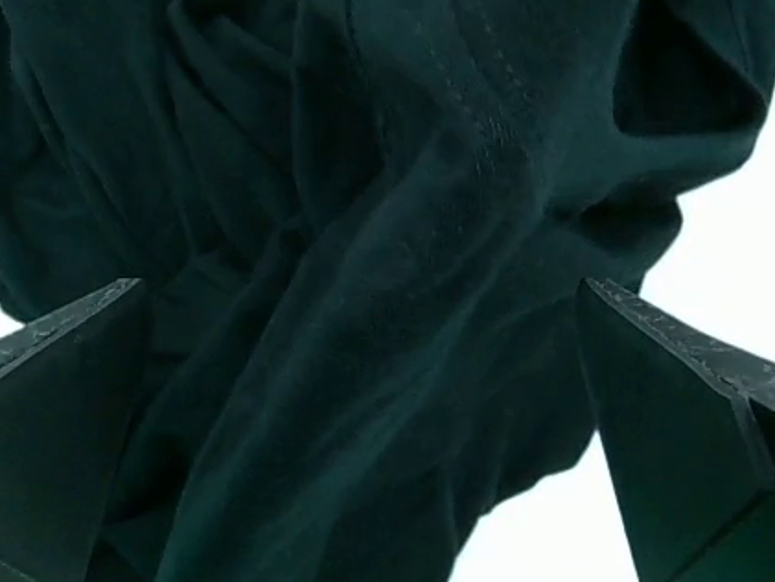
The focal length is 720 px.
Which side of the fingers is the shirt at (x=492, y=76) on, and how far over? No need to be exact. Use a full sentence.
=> The off-center distance of the shirt at (x=492, y=76) from the gripper centerline is 27 millimetres to the right.
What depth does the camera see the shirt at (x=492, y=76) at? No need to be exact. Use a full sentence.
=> The shirt at (x=492, y=76) appears at a camera distance of 142 millimetres.
